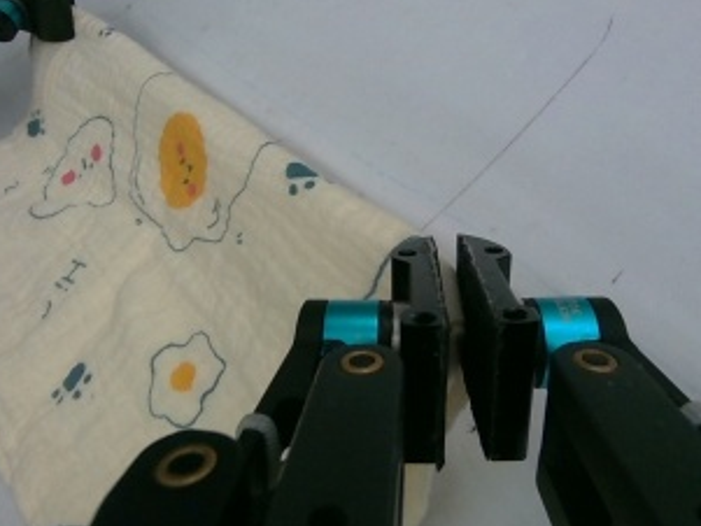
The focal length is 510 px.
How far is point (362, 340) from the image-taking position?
8.2 centimetres

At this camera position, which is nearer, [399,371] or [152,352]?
[399,371]

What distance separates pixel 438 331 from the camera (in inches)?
2.95

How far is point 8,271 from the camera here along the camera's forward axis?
0.237 m

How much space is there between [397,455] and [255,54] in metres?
0.234

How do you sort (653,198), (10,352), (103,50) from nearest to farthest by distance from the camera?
(653,198) < (10,352) < (103,50)

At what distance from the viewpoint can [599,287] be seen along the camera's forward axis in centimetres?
13.1

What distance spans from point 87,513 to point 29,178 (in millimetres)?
182

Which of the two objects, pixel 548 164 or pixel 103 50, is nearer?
pixel 548 164

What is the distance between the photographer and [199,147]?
0.209 metres

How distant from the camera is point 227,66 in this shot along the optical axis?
25.2cm

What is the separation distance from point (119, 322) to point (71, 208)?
3.08 inches

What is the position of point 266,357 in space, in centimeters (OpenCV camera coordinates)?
(-2.6, 3.0, 16.5)

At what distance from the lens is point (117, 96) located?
0.243 meters

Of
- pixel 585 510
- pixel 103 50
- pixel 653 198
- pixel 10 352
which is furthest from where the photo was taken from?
pixel 103 50

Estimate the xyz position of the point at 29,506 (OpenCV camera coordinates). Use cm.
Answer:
(-10.4, 7.9, 17.2)

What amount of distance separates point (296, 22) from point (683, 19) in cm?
16.7

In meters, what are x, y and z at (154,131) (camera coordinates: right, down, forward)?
(-0.084, -0.057, 0.227)

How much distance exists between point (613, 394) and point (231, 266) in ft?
0.482

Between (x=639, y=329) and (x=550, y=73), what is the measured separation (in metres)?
0.097

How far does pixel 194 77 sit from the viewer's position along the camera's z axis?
0.846ft

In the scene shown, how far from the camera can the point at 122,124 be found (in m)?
0.240
